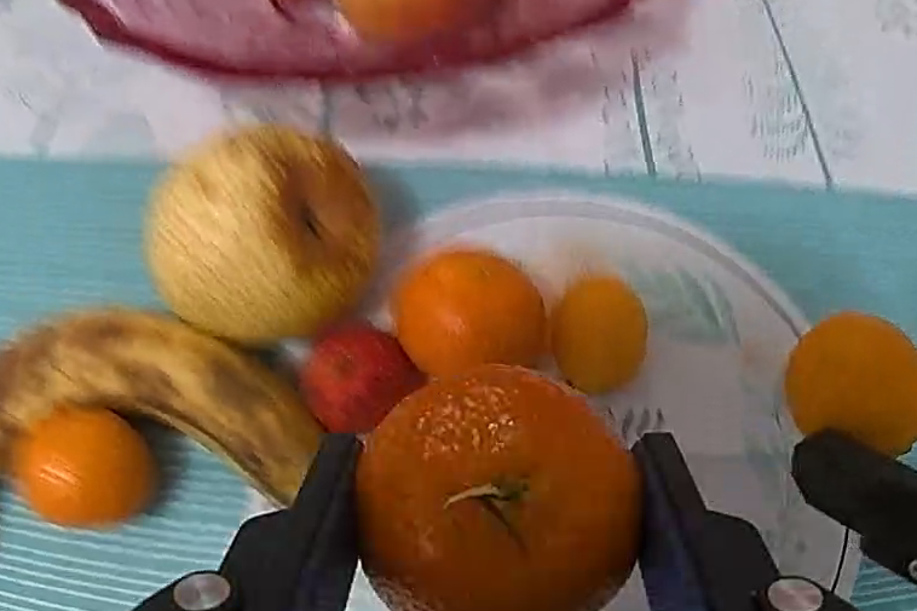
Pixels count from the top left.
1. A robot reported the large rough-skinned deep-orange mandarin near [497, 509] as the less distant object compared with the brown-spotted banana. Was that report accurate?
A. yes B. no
A
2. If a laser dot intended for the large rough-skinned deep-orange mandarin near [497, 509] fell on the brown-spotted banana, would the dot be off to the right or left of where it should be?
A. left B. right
A
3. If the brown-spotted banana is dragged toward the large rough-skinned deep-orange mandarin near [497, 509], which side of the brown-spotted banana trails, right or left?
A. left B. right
A
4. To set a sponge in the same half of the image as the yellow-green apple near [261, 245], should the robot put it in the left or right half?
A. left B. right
A
